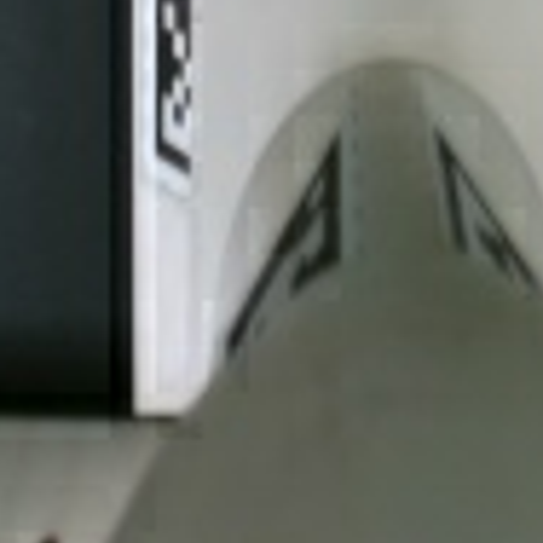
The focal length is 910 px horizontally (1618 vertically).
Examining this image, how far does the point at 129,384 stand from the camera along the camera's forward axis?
0.199 metres

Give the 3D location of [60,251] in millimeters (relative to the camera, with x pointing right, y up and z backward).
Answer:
(-43, 3, -192)

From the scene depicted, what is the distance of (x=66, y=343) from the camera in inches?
7.74

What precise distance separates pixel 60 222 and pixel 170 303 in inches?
1.08

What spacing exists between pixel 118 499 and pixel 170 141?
40mm

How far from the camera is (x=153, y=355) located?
0.605 ft

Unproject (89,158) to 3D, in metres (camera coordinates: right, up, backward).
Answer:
(-0.037, 0.013, -0.187)

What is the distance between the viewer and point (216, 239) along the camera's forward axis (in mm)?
123

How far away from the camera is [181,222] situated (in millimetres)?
173

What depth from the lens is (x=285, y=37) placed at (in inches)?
4.60

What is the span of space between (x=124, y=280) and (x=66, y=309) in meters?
0.012

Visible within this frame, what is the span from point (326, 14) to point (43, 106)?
86mm

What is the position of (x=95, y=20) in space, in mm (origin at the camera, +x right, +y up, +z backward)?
(-34, 28, -181)

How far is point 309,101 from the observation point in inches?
4.62

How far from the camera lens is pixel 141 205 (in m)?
0.177

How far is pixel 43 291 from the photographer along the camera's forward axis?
0.194 metres

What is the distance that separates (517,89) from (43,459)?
0.349ft
